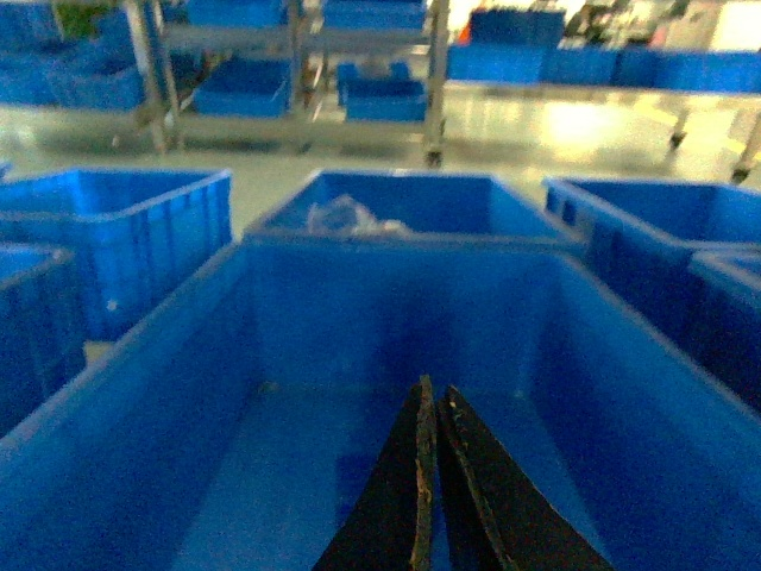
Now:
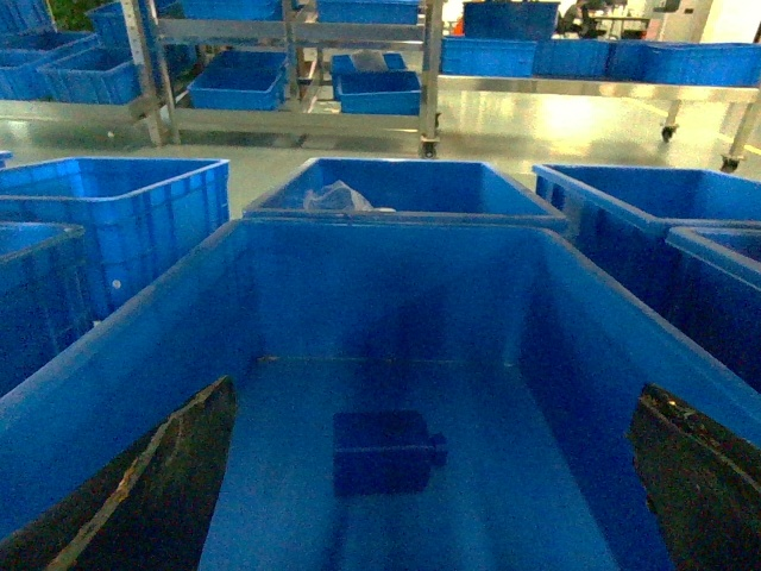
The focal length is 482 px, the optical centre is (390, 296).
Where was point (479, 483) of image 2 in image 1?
hidden
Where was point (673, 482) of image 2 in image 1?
on the gripper
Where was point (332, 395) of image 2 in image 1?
[335, 428]
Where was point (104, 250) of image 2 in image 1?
[99, 270]
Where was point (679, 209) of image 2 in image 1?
[696, 227]
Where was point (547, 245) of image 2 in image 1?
[564, 271]
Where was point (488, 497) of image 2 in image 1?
hidden
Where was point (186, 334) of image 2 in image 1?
[179, 373]
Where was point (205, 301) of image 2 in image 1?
[201, 334]
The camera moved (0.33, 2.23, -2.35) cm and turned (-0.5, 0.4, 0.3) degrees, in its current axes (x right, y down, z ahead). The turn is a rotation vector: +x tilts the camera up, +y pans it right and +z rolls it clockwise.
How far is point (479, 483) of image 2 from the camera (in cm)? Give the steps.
Same point in image 1: hidden, so can't triangulate
Estimated depth ≈ 37.4 cm
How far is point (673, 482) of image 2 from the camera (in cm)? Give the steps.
Same point in image 1: it moves with the camera, so can't triangulate
Estimated depth ≈ 8.7 cm
